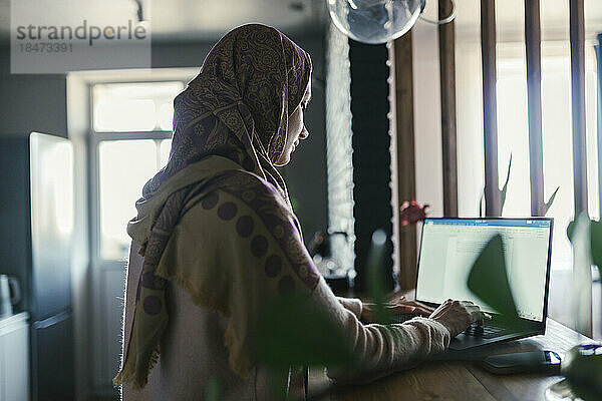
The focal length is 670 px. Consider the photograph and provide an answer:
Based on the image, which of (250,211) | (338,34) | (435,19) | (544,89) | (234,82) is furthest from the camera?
(544,89)

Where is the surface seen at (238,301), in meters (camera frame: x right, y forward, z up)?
(-0.09, 1.01, -0.15)

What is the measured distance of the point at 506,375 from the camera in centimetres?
106

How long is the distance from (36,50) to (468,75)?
3085 mm

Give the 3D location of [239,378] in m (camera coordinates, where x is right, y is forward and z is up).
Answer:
(-0.10, 1.12, -0.30)

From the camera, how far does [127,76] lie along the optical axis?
207 inches

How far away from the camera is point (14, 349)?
4039 mm

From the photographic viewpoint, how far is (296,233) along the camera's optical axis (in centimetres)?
104

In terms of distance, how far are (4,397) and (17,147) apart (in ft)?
5.00

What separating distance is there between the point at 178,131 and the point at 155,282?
0.29 meters

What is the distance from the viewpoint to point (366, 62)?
267 centimetres

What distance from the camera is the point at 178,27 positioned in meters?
4.88

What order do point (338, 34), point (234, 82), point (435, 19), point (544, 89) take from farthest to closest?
point (544, 89) > point (338, 34) > point (435, 19) > point (234, 82)

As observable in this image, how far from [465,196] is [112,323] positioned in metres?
2.83

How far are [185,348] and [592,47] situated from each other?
14.0 feet

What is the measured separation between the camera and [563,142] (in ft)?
14.6

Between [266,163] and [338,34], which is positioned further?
[338,34]

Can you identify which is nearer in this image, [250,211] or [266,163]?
[250,211]

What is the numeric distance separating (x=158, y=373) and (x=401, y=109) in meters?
1.84

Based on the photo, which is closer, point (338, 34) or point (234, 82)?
point (234, 82)

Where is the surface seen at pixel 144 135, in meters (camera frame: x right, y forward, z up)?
(-1.21, 5.22, 0.50)

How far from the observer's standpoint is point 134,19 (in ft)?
15.6

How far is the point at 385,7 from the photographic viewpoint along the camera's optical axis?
1.82 m
